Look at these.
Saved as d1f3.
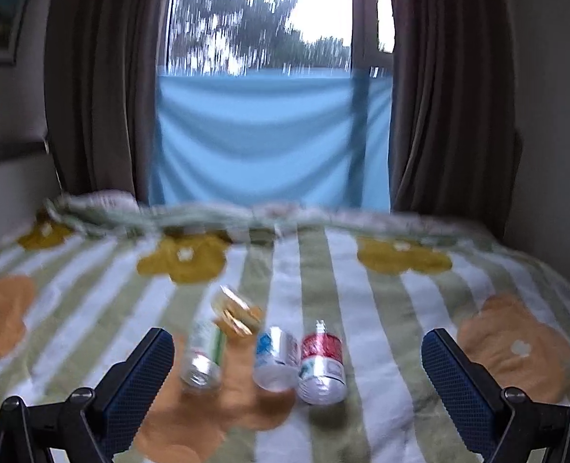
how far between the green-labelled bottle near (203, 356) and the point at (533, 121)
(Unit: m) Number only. 1.275
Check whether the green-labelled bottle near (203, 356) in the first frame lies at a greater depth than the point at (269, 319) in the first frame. no
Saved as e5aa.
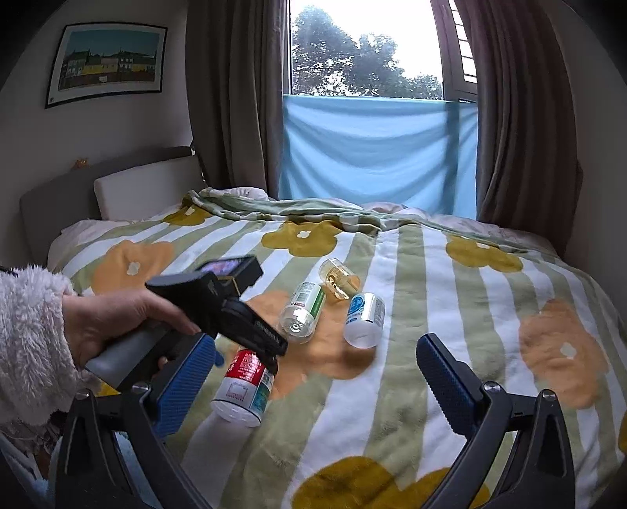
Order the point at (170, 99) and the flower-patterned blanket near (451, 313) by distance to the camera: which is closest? flower-patterned blanket near (451, 313)
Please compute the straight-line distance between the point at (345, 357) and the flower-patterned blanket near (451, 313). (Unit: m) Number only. 0.229
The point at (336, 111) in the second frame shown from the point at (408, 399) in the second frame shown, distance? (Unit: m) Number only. 1.262
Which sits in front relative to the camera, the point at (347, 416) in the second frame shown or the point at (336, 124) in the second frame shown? point at (347, 416) in the second frame shown
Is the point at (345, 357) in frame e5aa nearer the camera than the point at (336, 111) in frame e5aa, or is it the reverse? point at (345, 357) in frame e5aa
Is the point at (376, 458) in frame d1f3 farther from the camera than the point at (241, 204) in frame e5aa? no
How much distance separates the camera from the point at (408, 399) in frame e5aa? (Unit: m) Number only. 0.267
